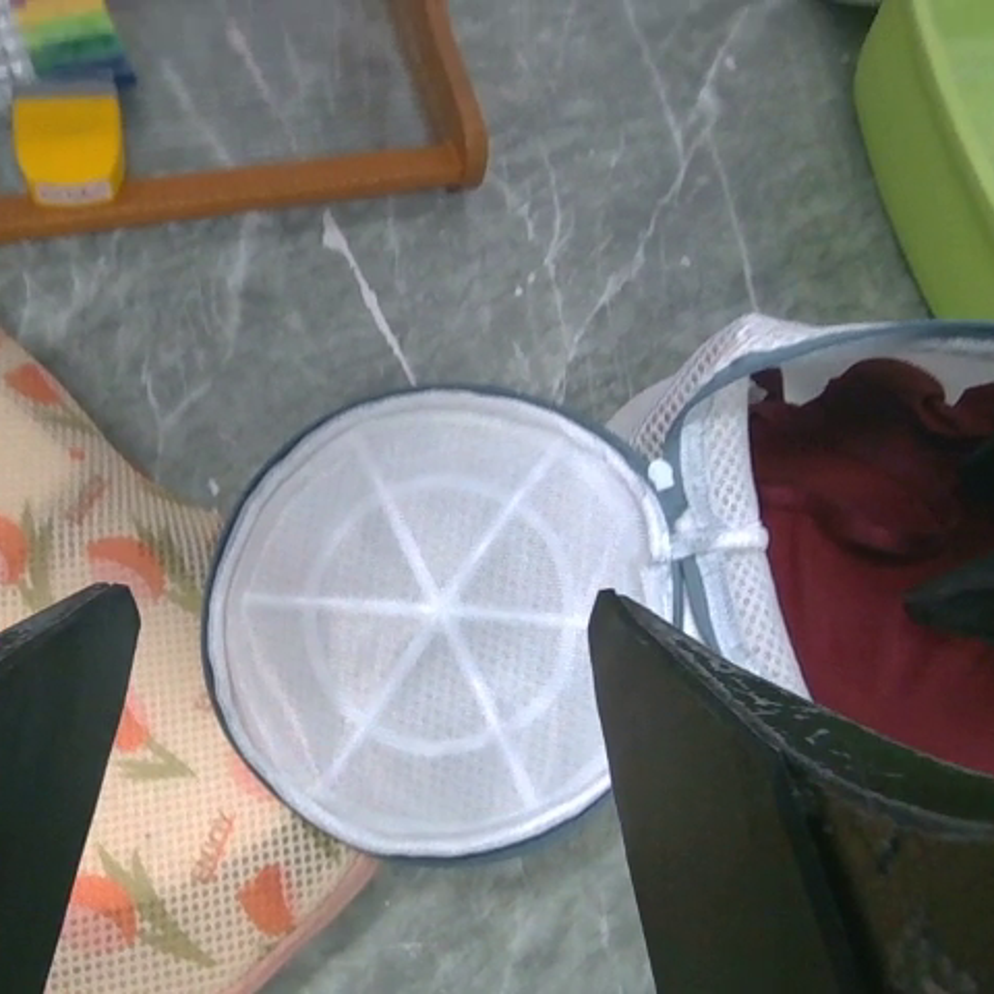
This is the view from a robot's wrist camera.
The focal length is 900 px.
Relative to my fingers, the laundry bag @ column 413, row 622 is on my right.
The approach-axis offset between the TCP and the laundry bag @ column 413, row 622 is 6.7 centimeters.
